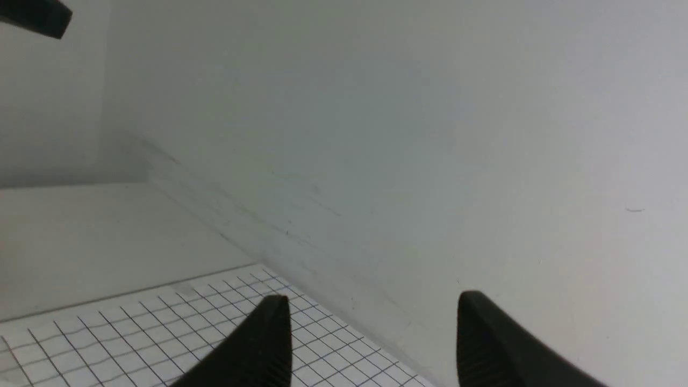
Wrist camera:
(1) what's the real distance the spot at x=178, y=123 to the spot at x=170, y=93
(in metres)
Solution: Measured point to point, the spot at x=178, y=123 and the spot at x=170, y=93 are 0.100 metres apart.
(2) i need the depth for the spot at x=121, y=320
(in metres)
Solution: The spot at x=121, y=320 lies at roughly 0.957 metres from the camera.
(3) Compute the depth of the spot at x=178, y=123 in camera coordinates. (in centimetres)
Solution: From the lens, the spot at x=178, y=123 is about 151.2 centimetres away.
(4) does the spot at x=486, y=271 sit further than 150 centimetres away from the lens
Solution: no
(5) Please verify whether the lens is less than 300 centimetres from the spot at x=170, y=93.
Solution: yes
